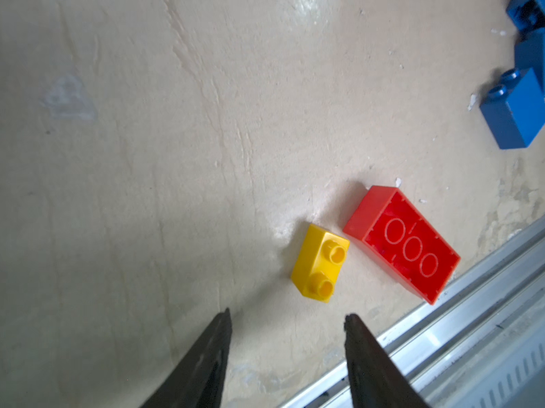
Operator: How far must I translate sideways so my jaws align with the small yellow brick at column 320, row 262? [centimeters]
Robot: right 1.4
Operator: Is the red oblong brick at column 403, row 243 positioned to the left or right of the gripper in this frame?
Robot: right
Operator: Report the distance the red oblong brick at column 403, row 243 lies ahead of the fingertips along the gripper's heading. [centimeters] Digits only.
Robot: 3.6
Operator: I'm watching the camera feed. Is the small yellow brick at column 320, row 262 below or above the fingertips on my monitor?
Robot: above
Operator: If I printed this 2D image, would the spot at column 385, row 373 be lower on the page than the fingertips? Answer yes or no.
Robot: yes
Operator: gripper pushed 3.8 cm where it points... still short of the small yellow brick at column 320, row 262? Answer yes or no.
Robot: no
